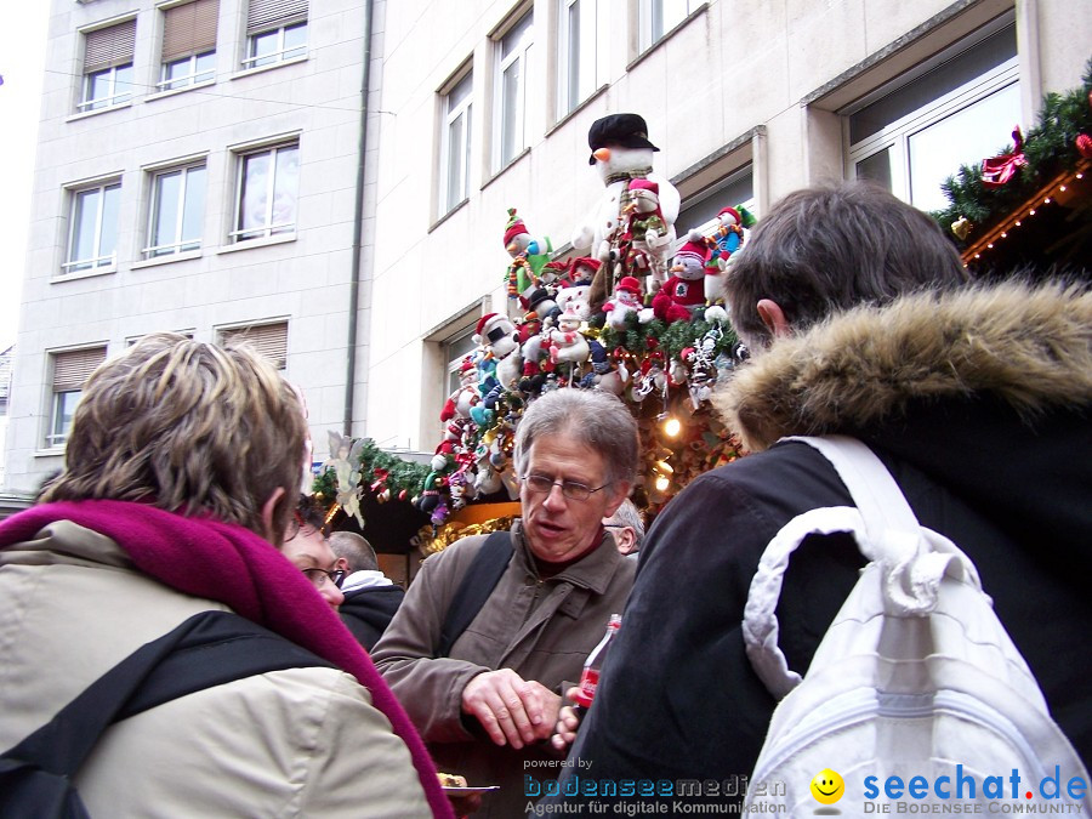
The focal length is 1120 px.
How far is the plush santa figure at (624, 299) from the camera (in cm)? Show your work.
Endpoints: (624, 276), (624, 326)
Actual size ~ 23.0 cm
Apparent size = 326 - 276 = 50 px
Depth = focal length * actual size / apparent size = 1120 * 23.0 / 50 = 515.2 cm
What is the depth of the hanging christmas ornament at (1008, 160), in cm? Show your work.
Endpoints: (1023, 137), (981, 181)
Actual size ~ 18.5 cm
Apparent size = sqrt((1023 - 981)**2 + (181 - 137)**2) = 61 px
Depth = focal length * actual size / apparent size = 1120 * 18.5 / 61 = 339.7 cm
